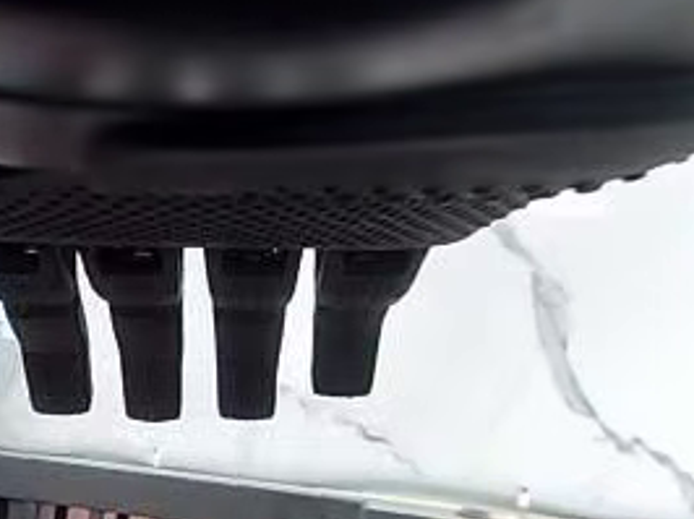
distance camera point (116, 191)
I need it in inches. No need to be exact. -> Point (116, 191) sits about 3 in away.
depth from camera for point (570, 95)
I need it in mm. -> It's about 66 mm away.
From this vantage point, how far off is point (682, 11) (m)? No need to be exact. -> Point (682, 11) sits about 0.06 m away.
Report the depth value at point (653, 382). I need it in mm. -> Approximately 428 mm.
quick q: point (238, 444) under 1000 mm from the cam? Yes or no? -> yes
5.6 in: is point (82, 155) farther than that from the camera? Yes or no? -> no
